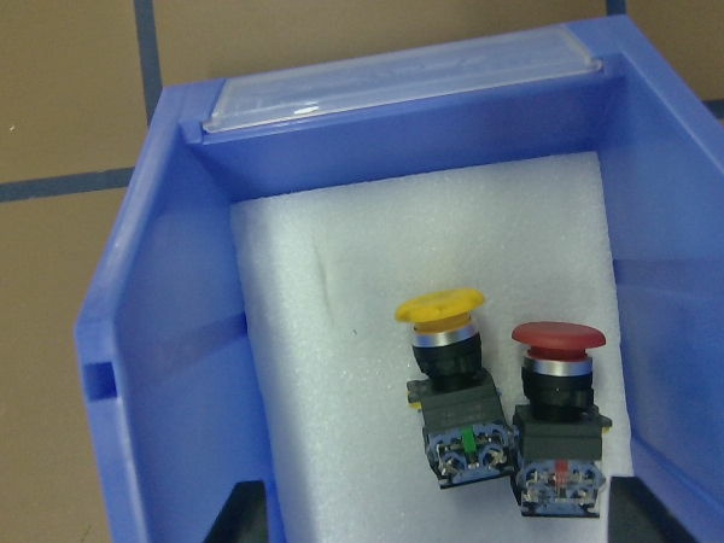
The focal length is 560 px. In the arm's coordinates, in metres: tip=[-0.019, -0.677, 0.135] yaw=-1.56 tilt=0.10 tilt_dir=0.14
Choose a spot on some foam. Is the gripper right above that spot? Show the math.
Foam: at (331, 258)
Where the gripper would land: (422, 423)
Gap right in the picture ≈ -0.040 m
Gap up in the picture ≈ 0.071 m
Picture right, in the arm's axes = (cos(yaw), sin(yaw)) = (cos(-1.56), sin(-1.56)) = (0.011, -1.000)
Picture up, in the arm's axes = (-sin(yaw), cos(yaw)) = (1.000, 0.011)
Move = gap right × picture right + gap up × picture up = -0.040 × (0.011, -1.000) + 0.071 × (1.000, 0.011) = (0.071, 0.041) m
Goal = tip + move = (-0.019, -0.677) + (0.071, 0.041) = (0.052, -0.636) m
Distance to move = √(0.071² + 0.041²) = 0.082 m
Lined up (within 0.02 m)? 0.082 ≥ 0.02, so no
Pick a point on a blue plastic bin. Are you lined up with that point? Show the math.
Blue plastic bin: at (170, 385)
Where the gripper would land: (422, 423)
Gap right in the picture ≈ -0.088 m
Gap up in the picture ≈ 0.026 m
Picture right, in the arm's axes = (cos(yaw), sin(yaw)) = (cos(-1.56), sin(-1.56)) = (0.011, -1.000)
Picture up, in the arm's axes = (-sin(yaw), cos(yaw)) = (1.000, 0.011)
Move = gap right × picture right + gap up × picture up = -0.088 × (0.011, -1.000) + 0.026 × (1.000, 0.011) = (0.025, 0.088) m
Goal = tip + move = (-0.019, -0.677) + (0.025, 0.088) = (0.006, -0.589) m
Distance to move = √(0.025² + 0.088²) = 0.091 m
Lined up (within 0.02 m)? 0.091 ≥ 0.02, so no
